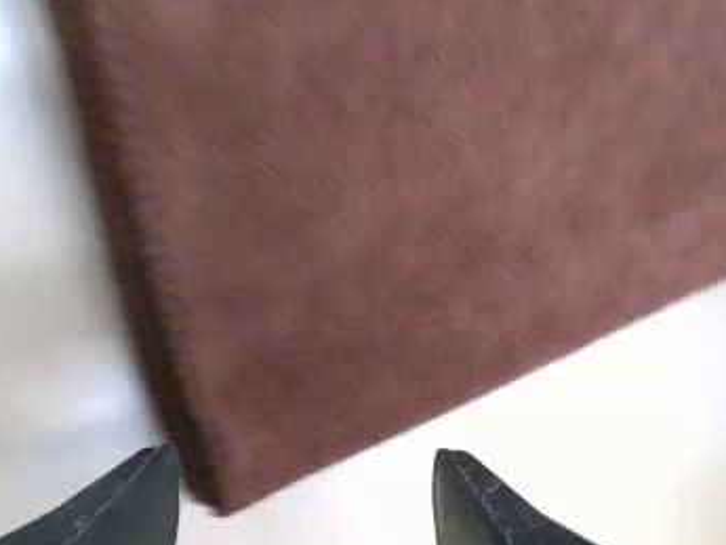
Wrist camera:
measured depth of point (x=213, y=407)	18.9 centimeters
